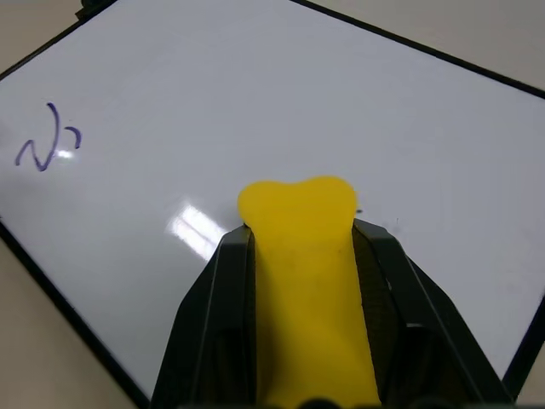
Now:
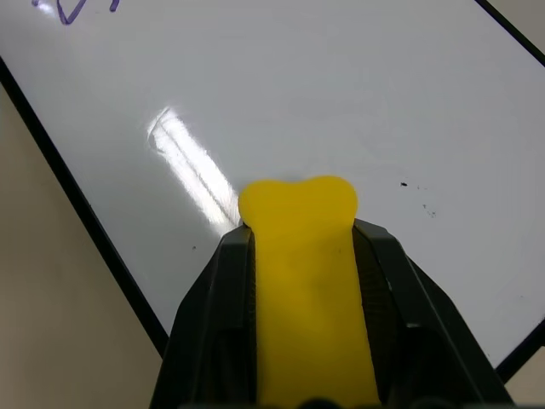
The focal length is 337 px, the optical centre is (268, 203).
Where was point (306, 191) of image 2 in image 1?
moved
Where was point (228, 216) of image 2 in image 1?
hidden
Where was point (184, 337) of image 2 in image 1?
on the gripper
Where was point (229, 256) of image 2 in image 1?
on the gripper
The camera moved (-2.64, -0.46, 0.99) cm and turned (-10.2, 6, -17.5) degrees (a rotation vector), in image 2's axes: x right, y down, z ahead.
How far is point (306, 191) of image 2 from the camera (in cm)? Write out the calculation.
In image 1: it moved, so can't triangulate
Depth by eye ≈ 10.4 cm
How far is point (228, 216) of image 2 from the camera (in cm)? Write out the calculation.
In image 1: hidden, so can't triangulate
Depth by eye ≈ 11.3 cm
